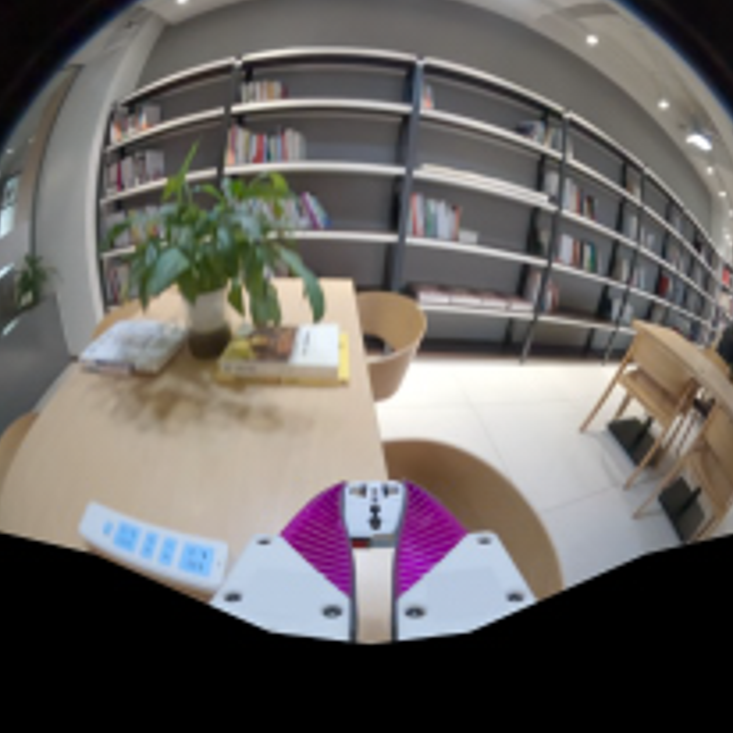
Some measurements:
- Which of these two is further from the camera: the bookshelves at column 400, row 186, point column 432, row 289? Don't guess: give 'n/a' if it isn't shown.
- point column 432, row 289
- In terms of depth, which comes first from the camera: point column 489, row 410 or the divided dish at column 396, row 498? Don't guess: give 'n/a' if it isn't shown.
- n/a
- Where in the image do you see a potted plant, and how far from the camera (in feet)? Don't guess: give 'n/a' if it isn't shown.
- column 229, row 243, 1.1 feet
